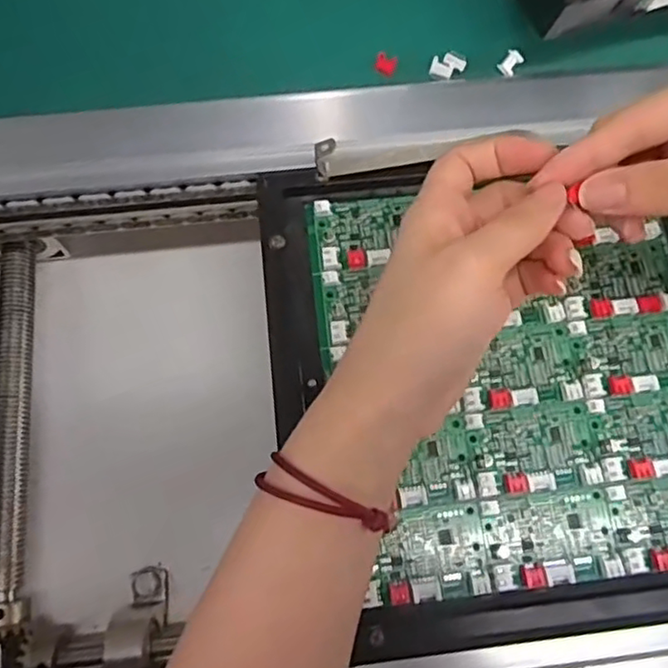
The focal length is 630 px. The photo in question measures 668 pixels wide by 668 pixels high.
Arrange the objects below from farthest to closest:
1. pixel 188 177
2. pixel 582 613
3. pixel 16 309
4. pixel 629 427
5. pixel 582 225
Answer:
pixel 16 309 > pixel 188 177 > pixel 629 427 > pixel 582 613 > pixel 582 225

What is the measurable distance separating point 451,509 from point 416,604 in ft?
0.14

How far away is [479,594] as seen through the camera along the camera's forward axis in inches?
10.43

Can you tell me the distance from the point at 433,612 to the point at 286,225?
19.1 centimetres

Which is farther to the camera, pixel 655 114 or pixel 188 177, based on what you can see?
pixel 188 177

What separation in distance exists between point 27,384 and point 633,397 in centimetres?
32.1

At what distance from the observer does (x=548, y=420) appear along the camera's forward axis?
0.29 meters

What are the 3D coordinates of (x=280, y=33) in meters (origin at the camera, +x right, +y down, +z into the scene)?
(-0.033, -0.187, 0.388)

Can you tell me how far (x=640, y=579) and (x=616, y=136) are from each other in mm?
185

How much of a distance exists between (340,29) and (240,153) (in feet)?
0.39

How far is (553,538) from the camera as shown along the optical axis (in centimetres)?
27.6

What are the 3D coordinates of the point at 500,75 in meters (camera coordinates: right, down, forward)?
(0.093, -0.144, 0.344)

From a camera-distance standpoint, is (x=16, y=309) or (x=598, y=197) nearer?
(x=598, y=197)

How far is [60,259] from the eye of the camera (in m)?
0.41

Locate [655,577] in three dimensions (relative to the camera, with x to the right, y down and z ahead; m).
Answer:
(0.138, 0.104, 0.268)

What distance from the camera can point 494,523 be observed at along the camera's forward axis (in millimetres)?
277

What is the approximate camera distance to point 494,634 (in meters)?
0.26

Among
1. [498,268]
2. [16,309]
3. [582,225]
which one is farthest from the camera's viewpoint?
[16,309]

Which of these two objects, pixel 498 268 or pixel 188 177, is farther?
pixel 188 177

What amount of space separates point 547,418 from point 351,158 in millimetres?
159

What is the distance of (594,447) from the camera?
289 millimetres

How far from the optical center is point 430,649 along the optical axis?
0.844 feet

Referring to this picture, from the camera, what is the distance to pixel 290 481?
0.20 meters
